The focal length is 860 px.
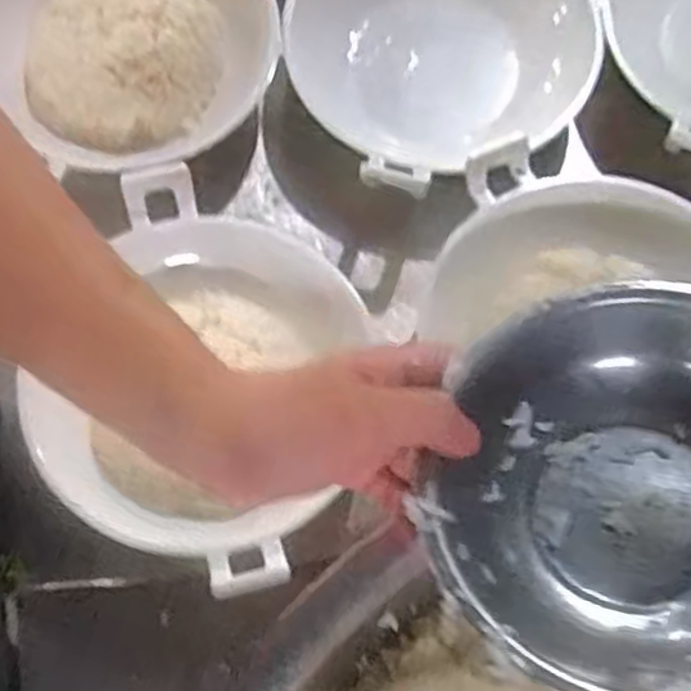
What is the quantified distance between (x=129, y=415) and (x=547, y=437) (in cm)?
19.9

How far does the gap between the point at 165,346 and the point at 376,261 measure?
36.5cm

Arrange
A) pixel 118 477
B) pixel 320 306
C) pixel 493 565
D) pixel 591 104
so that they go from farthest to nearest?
pixel 591 104 → pixel 320 306 → pixel 118 477 → pixel 493 565

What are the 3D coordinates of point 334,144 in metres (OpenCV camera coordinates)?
(-0.011, -0.158, 0.715)

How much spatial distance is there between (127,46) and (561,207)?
0.370 meters

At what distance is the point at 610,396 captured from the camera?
1.356 feet

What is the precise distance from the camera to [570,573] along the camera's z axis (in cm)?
38.2

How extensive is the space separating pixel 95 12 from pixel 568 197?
1.356ft

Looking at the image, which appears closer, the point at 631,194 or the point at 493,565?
the point at 493,565

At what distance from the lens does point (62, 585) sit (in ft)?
1.978

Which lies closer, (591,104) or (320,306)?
(320,306)

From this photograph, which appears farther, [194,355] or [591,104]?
[591,104]

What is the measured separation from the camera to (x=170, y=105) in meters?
0.722

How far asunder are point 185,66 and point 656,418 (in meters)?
0.494

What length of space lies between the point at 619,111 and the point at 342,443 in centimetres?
51.7

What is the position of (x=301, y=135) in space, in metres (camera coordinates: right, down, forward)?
(-0.039, -0.171, 0.739)

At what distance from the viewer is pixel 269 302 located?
676 mm

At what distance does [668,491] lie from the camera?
40.1 cm

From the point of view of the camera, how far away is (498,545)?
0.380 metres

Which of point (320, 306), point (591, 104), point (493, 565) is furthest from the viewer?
point (591, 104)

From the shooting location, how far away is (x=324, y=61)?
0.837 m

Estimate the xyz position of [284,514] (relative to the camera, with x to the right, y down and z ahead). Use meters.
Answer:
(-0.042, 0.116, 0.566)

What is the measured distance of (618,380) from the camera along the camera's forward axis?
16.21 inches
